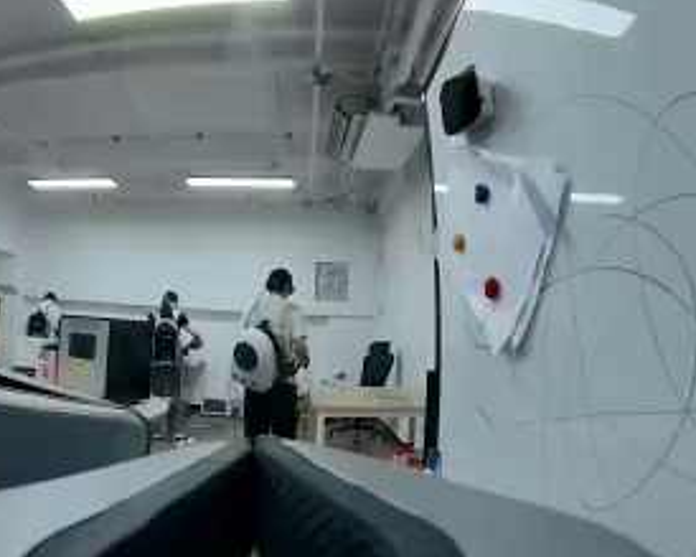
How far is point (379, 367) from where the picture was taken? In meters, please. Number only.

4.23

What depth does the camera see point (67, 103) at? In meters, please. Number only.

3.01

Distance to point (120, 151) exceeds distance to point (74, 49) by how much? In meters, please. Number only.

1.62

Which of point (95, 204) or point (105, 52) is the shorter distance from the camera?

point (105, 52)

Tell me how far it is between point (379, 367) and point (105, 52). In meters, please. Number only.

4.12

